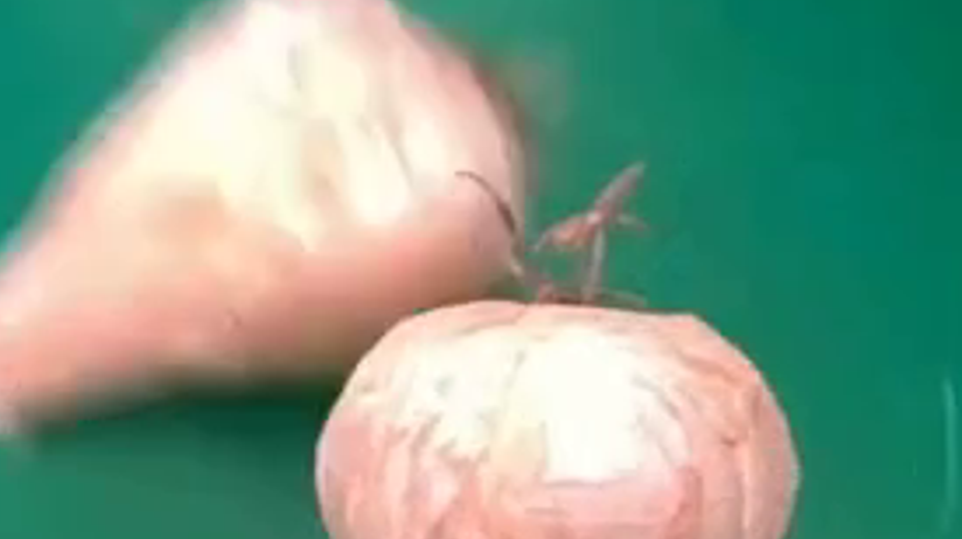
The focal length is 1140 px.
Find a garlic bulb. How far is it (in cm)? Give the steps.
Pixel: (281, 194)
Opposite edges: (83, 411), (449, 45)
Span in pixels = √((449 - 83)² + (411 - 45)²) = 518 px
Real span ≈ 5.9 cm
Distance from the camera = focal length · real span / span in pixels = 1140 · 5.9 / 518 = 13.0 cm
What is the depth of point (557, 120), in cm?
15.4
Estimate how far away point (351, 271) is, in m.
0.117
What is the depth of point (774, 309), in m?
0.142
